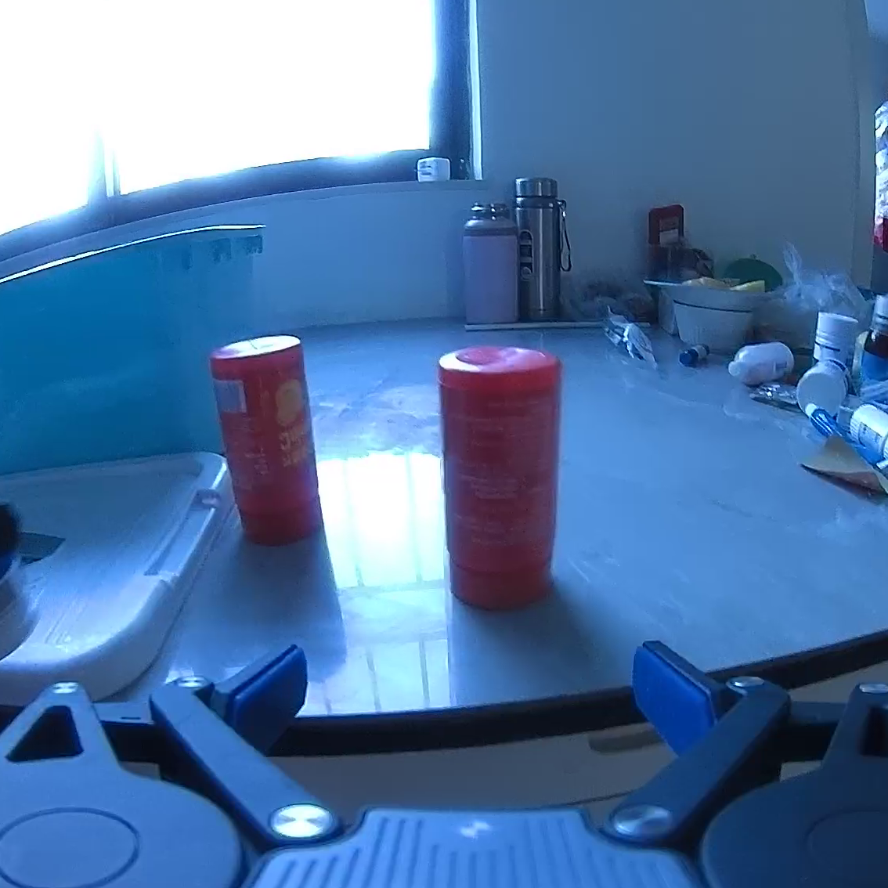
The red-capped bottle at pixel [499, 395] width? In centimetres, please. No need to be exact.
5

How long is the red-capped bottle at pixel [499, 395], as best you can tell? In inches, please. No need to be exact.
4

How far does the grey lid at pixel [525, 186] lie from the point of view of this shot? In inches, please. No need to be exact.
32

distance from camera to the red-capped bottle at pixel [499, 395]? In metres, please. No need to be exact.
0.21

